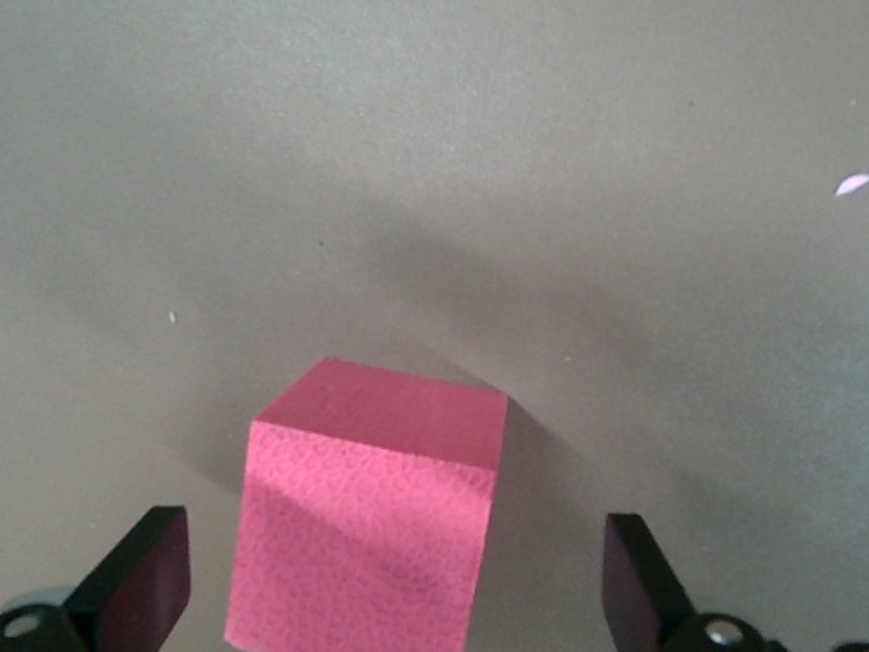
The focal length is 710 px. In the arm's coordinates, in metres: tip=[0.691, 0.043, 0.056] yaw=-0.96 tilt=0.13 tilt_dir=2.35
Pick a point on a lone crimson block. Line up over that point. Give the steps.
Lone crimson block: at (373, 537)
Going straight down, the gripper lands at: (400, 543)
Gap right in the image ≈ -0.006 m
Gap up in the image ≈ 0.002 m
Image right, in the arm's axes = (cos(yaw), sin(yaw)) = (cos(-0.96), sin(-0.96)) = (0.574, -0.819)
Image up, in the arm's axes = (-sin(yaw), cos(yaw)) = (0.819, 0.574)
Move = gap right * image right + gap up * image up = -0.006 * (0.574, -0.819) + 0.002 * (0.819, 0.574) = (-0.002, 0.006) m
New position = tip + move = (0.691, 0.043) + (-0.002, 0.006) = (0.689, 0.049) m
Distance to move = sqrt((-0.002)^2 + 0.006^2) = 0.006 m
Lined up already (within 0.02 m)? 0.006 < 0.02, so yes
